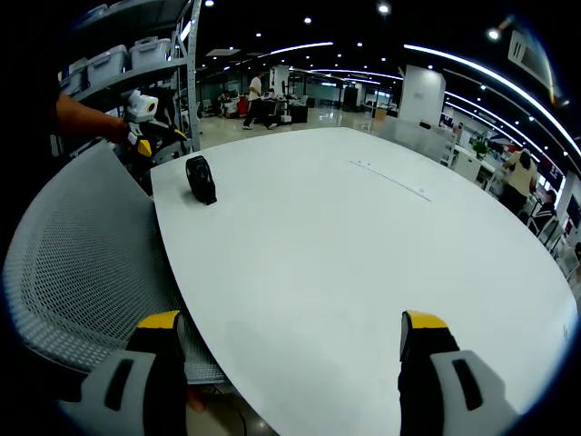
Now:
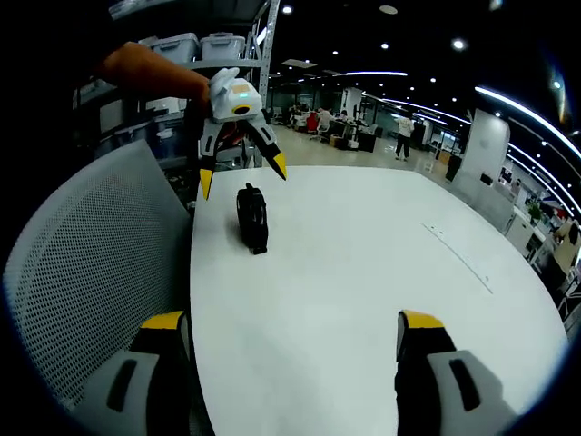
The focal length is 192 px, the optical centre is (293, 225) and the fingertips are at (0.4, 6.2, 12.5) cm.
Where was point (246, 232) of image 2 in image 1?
[197, 190]
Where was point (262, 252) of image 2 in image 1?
[214, 201]
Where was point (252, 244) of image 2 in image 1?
[204, 198]
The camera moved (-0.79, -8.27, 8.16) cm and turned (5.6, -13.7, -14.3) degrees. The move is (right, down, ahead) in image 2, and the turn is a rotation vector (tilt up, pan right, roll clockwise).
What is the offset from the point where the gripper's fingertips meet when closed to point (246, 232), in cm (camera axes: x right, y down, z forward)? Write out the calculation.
In image 1: (197, 190)
Lens distortion: too large to triangulate
Depth by eye ≈ 32.1 cm
Right of the camera ≈ -8.0 cm
Down from the camera ≈ 1.3 cm
From the fingertips = (right, down, depth) - fingertips = (-8.0, 1.3, 32.1) - (0.4, 6.2, 12.5) = (-8.4, -4.9, 19.6) cm
Between the fingers? no
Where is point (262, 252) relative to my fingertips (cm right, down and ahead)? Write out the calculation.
In image 1: (214, 201)
Lens distortion: too large to triangulate
Depth by eye ≈ 32.2 cm
Right of the camera = (x - centre x) · depth / focal length = (262 - 293) · 32.2 / 192 = -5.2 cm
Down from the camera = (y - centre y) · depth / focal length = (252 - 225) · 32.2 / 192 = 4.5 cm
From the fingertips = (right, down, depth) - fingertips = (-5.2, 4.5, 32.2) - (0.4, 6.2, 12.5) = (-5.6, -1.7, 19.7) cm
Between the fingers? no
